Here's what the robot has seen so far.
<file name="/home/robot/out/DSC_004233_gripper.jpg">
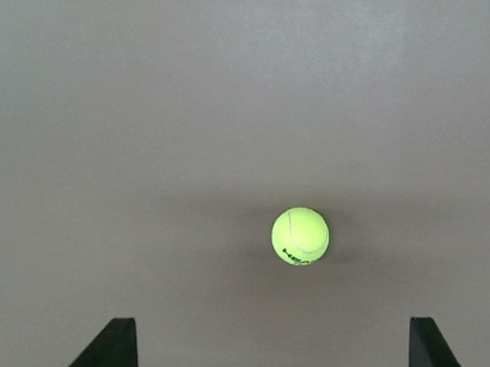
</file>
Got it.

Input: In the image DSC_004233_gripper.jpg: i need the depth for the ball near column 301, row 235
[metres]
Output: 0.502
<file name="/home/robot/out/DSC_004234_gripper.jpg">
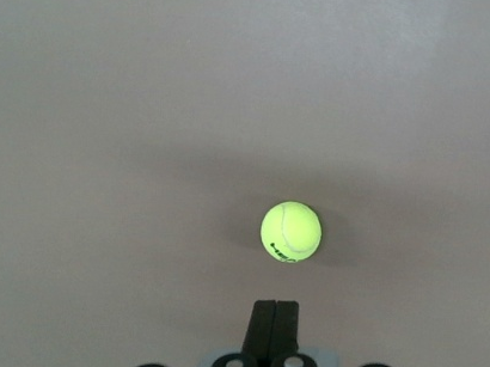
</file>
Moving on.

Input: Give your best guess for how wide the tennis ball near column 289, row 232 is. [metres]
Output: 0.066
